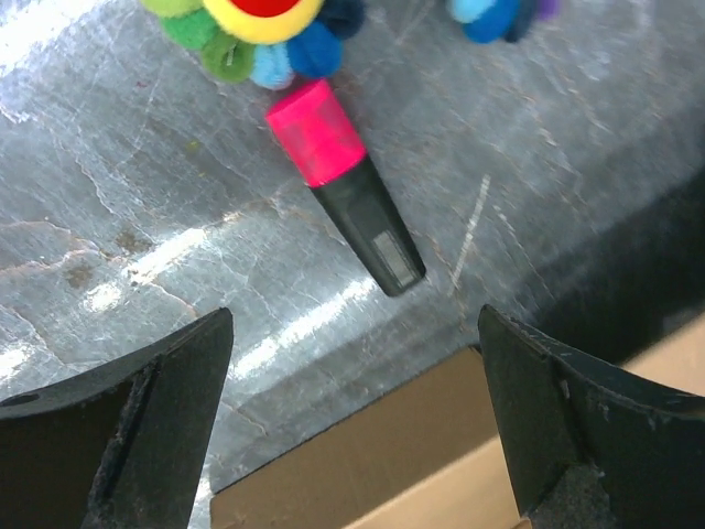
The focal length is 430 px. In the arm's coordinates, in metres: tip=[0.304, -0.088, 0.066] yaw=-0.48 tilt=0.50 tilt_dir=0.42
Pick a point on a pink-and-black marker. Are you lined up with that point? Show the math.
Pink-and-black marker: pixel (310, 121)
Going straight down, the gripper lands at: (314, 248)
Gap right in the image ≈ -0.002 m
Gap up in the image ≈ 0.060 m
Image right, in the arm's axes = (cos(yaw), sin(yaw)) = (cos(-0.48), sin(-0.48)) = (0.887, -0.462)
Image up, in the arm's axes = (-sin(yaw), cos(yaw)) = (0.462, 0.887)
Move = gap right × image right + gap up × image up = -0.002 × (0.887, -0.462) + 0.060 × (0.462, 0.887) = (0.026, 0.054) m
Target = tip + move = (0.304, -0.088) + (0.026, 0.054) = (0.330, -0.034) m
Length of the move = √(0.026² + 0.054²) = 0.060 m
Lined up (within 0.02 m)? 0.060 ≥ 0.02, so no
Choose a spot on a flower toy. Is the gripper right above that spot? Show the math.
Flower toy: pixel (260, 41)
Going straight down, the gripper lands at: (314, 248)
Gap right in the image ≈ -0.017 m
Gap up in the image ≈ 0.086 m
Image right, in the arm's axes = (cos(yaw), sin(yaw)) = (cos(-0.48), sin(-0.48)) = (0.887, -0.462)
Image up, in the arm's axes = (-sin(yaw), cos(yaw)) = (0.462, 0.887)
Move = gap right × image right + gap up × image up = -0.017 × (0.887, -0.462) + 0.086 × (0.462, 0.887) = (0.025, 0.084) m
Target = tip + move = (0.304, -0.088) + (0.025, 0.084) = (0.329, -0.004) m
Length of the move = √(0.025² + 0.084²) = 0.088 m
Lined up (within 0.02 m)? 0.088 ≥ 0.02, so no
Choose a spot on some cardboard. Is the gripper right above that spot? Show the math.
Cardboard: pixel (414, 462)
Going straight down, the gripper lands at: (314, 248)
Gap right in the image ≈ 0.035 m
Gap up in the image ≈ -0.105 m
Image right, in the arm's axes = (cos(yaw), sin(yaw)) = (cos(-0.48), sin(-0.48)) = (0.887, -0.462)
Image up, in the arm's axes = (-sin(yaw), cos(yaw)) = (0.462, 0.887)
Move = gap right × image right + gap up × image up = 0.035 × (0.887, -0.462) + (-0.105) × (0.462, 0.887) = (-0.017, -0.109) m
Target = tip + move = (0.304, -0.088) + (-0.017, -0.109) = (0.287, -0.197) m
Length of the move = √((-0.017)² + (-0.109)²) = 0.110 m
Lined up (within 0.02 m)? 0.110 ≥ 0.02, so no
